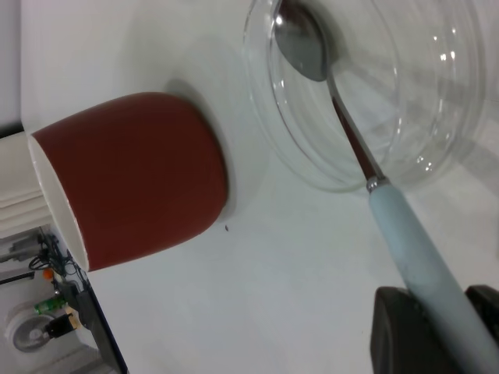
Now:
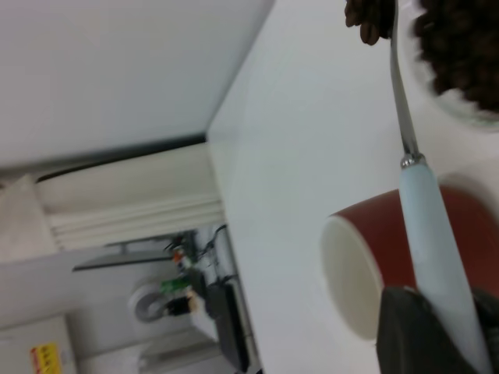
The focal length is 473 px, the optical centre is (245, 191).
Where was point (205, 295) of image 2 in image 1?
[78, 307]
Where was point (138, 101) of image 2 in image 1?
out of view
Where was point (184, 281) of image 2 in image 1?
[61, 299]
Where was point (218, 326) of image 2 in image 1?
[94, 334]
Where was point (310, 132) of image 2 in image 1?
[79, 87]
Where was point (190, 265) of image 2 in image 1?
[61, 279]
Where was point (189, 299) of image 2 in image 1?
[68, 316]
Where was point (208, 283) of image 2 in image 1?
[80, 291]
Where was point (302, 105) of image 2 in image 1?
[66, 60]
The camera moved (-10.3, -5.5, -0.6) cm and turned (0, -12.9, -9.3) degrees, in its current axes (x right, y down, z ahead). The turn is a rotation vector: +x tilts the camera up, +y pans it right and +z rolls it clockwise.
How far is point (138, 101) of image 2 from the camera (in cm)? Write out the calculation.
Match in image 1: out of view, so can't triangulate
Depth ≈ 72.3 cm
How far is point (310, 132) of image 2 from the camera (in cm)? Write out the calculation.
Match in image 1: (79, 87)
Lens distortion: small
Corrected for the turn = (79, 87) rotated by (0, 12.9, 9.3) degrees = (209, 76)
Disparity in x = 209 - 310 = -101 px
Pixels from centre = 209 - 245 = -36 px
Depth = (focal length * move right - pixels from centre * move ahead) / disparity = (473 * (-10.3) - (-36) * (-0.6)) / (-101) = (-4871.9 - 21.6) / (-101) = -4893.5 / (-101) = 48.5 cm
